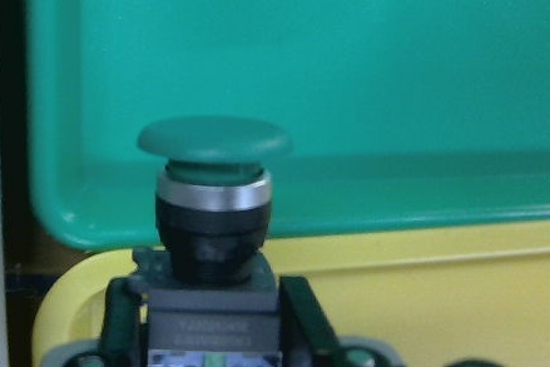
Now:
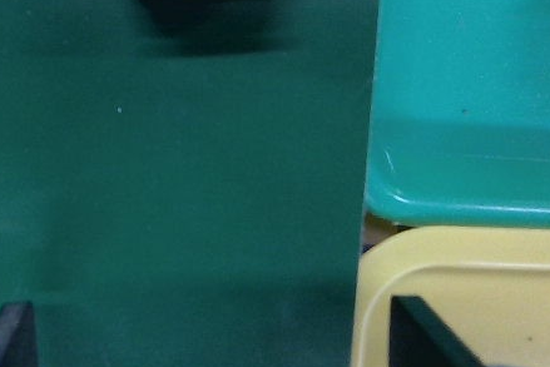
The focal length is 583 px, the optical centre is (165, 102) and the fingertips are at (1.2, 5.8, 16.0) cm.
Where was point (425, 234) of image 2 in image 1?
[106, 258]
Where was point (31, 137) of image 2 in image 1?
out of view
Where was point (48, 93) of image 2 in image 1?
out of view
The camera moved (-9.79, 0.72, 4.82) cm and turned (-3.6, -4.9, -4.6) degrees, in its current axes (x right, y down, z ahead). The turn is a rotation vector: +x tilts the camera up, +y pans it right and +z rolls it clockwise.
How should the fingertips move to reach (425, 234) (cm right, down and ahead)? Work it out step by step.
Same point in image 1: (106, 258)
Lens distortion: small
Without the rotation = (106, 258) rotated by (3.6, 4.9, 4.6) degrees = (146, 215)
Disparity in x = 146 - 425 = -279 px
Pixels from centre = 146 - 165 = -19 px
Depth = (focal length * move right - pixels from centre * move ahead) / disparity = (583 * (-9.79) - (-19) * 4.82) / (-279) = (-5707.57 - (-91.58)) / (-279) = -5615.99 / (-279) = 20.1 cm
Right of the camera = (x - centre x) * depth / focal length = (425 - 165) * 20.1 / 583 = 9.0 cm
Down from the camera = (y - centre y) * depth / focal length = (234 - 102) * 20.1 / 583 = 4.6 cm
From the fingertips = (right, down, depth) - fingertips = (9.0, 4.6, 20.1) - (1.2, 5.8, 16.0) = (7.8, -1.2, 4.1) cm
Between the fingers? no
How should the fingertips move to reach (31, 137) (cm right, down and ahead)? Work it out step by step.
Same point in image 1: out of view, so can't triangulate
Estimated depth ≈ 14.2 cm
Right of the camera = (x - centre x) * depth / focal length = (31 - 165) * 14.2 / 583 = -3.3 cm
Down from the camera = (y - centre y) * depth / focal length = (137 - 102) * 14.2 / 583 = 0.9 cm
From the fingertips = (right, down, depth) - fingertips = (-3.3, 0.9, 14.2) - (1.2, 5.8, 16.0) = (-4.5, -4.9, -1.8) cm
Between the fingers? no
